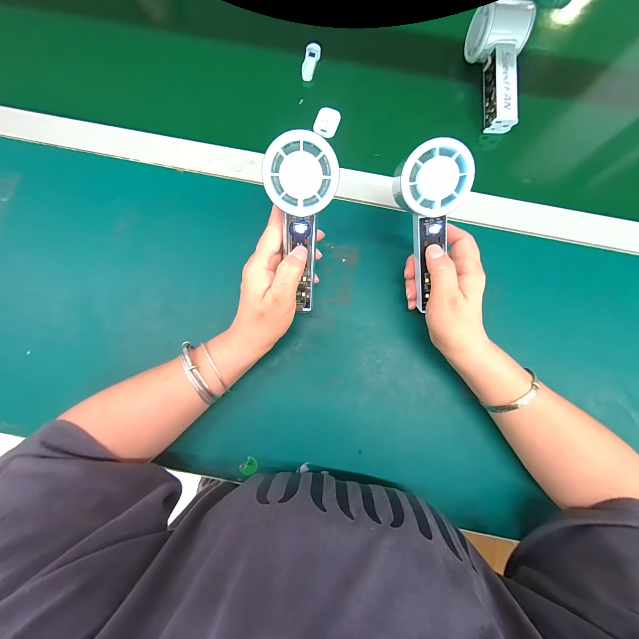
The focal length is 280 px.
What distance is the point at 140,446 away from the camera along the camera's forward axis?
0.260 m

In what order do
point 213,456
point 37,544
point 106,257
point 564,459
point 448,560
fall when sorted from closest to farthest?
point 37,544
point 448,560
point 564,459
point 213,456
point 106,257

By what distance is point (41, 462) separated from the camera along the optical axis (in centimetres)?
21.8

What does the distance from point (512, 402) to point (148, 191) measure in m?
0.473

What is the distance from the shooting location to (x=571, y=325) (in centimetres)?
34.2

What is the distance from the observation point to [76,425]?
0.242 metres

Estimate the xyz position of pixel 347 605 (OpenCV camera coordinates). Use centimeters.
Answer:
(1.7, 17.8, 17.5)

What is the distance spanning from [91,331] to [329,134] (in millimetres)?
386

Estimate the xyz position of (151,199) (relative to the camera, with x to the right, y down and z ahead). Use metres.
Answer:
(-0.212, -0.152, 0.351)

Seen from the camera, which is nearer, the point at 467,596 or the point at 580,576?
the point at 467,596

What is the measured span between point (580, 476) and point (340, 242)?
327 mm

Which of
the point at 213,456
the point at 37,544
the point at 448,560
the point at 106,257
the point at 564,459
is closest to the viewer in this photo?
the point at 37,544

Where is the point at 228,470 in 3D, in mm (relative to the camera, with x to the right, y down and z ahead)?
(-100, 165, 308)

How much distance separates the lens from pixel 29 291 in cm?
33.3

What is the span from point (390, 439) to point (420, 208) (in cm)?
24.2

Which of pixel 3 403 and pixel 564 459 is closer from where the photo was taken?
pixel 564 459

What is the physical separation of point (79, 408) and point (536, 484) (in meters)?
0.459

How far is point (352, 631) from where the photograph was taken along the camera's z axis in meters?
0.166

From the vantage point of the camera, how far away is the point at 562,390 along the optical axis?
1.046 feet

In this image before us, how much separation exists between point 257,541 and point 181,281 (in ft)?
0.922

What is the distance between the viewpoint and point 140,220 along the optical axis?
34.9 centimetres

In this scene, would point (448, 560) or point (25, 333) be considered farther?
point (25, 333)

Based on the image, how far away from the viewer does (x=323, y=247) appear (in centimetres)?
34.5
